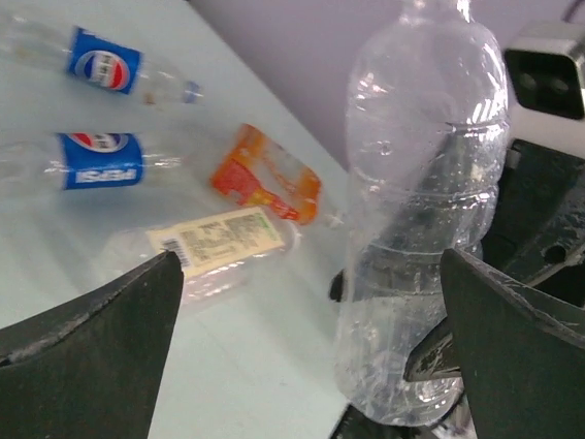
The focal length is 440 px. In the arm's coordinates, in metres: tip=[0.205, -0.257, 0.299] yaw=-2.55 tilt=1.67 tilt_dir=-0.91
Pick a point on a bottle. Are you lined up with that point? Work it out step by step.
Bottle: at (426, 112)
Where the gripper would land if it went straight down: below the picture
Gap right in the picture ≈ 0.014 m
Gap up in the picture ≈ 0.037 m
Picture right, in the arm's axes = (cos(yaw), sin(yaw)) = (cos(-2.55), sin(-2.55)) = (-0.830, -0.558)
Picture up, in the arm's axes = (-sin(yaw), cos(yaw)) = (0.558, -0.830)
Move = gap right * picture right + gap up * picture up = 0.014 * (-0.830, -0.558) + 0.037 * (0.558, -0.830) = (0.009, -0.039) m
Goal = tip + move = (0.205, -0.257) + (0.009, -0.039) = (0.214, -0.296) m
Length of the move = sqrt(0.009^2 + (-0.039)^2) = 0.040 m
Lined up (within 0.02 m)? 0.040 >= 0.02, so no
